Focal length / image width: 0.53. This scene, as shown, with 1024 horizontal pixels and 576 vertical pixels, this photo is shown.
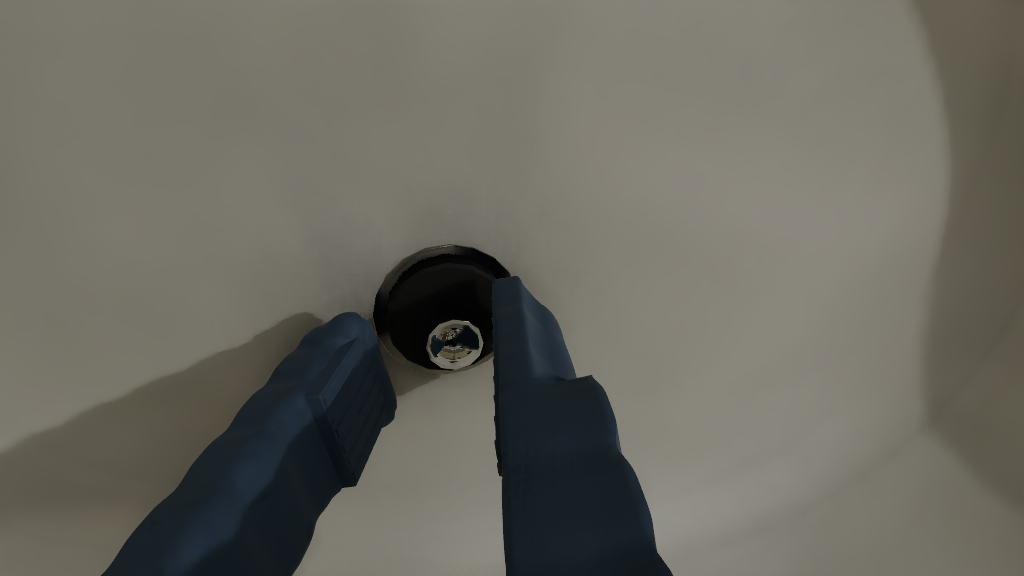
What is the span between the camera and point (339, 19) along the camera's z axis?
163 millimetres

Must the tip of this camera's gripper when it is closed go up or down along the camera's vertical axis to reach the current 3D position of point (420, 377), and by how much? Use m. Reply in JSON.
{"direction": "down", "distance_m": 0.022}

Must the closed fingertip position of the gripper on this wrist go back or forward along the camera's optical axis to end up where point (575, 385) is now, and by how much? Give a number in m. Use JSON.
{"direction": "back", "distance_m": 0.078}

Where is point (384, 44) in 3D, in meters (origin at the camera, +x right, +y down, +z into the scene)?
(-0.038, -0.073, 0.168)

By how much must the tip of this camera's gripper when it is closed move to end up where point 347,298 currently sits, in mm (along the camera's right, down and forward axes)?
(-55, -10, 9)

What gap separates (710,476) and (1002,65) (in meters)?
0.199

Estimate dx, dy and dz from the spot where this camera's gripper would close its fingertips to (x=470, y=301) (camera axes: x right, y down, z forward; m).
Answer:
(-0.011, -0.009, 0.012)

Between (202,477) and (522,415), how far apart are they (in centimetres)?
7.0

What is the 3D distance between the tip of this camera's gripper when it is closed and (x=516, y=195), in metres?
0.047

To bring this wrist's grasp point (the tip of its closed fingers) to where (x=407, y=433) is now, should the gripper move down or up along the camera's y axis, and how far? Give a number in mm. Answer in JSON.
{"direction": "down", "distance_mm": 47}

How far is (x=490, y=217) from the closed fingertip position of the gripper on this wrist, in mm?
39

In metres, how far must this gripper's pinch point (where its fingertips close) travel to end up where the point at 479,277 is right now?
0.021

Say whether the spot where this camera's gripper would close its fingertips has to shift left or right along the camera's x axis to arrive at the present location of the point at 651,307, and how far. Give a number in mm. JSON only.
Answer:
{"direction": "right", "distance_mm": 62}

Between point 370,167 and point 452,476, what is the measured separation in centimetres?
13.9

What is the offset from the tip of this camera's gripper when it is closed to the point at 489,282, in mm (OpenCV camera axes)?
(-4, -16, 10)

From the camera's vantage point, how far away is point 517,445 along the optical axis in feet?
0.329

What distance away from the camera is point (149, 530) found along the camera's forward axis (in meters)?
0.104

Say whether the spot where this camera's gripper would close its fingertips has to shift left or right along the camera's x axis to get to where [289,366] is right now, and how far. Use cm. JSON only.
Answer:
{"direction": "left", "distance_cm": 5.9}

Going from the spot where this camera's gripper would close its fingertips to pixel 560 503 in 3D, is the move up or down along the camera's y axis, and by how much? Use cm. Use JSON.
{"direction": "down", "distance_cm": 1.9}

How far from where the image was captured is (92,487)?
8.18 inches
